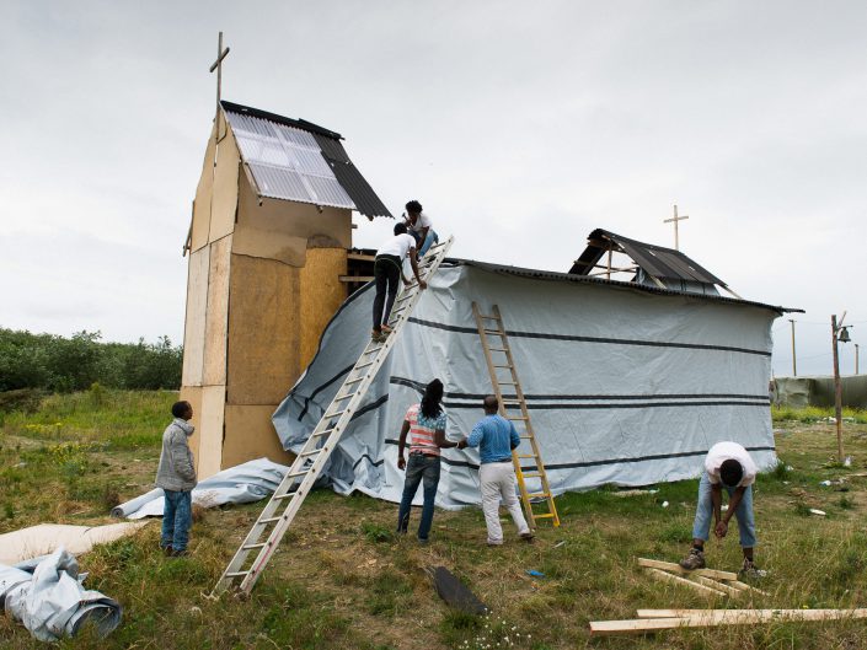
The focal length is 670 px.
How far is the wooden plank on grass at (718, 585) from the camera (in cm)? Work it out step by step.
Endpoints: (695, 577), (740, 594)
True size ≈ 36.6 cm
Apparent size = sqrt((740 - 695)^2 + (594 - 577)^2) = 48 px
Depth = focal length * true size / apparent size = 670 * 36.6 / 48 = 510.9 cm
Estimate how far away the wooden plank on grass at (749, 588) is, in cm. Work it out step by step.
Endpoints: (730, 581), (767, 596)
True size ≈ 29.5 cm
Apparent size = sqrt((767 - 730)^2 + (596 - 581)^2) = 40 px
Depth = focal length * true size / apparent size = 670 * 29.5 / 40 = 494.1 cm
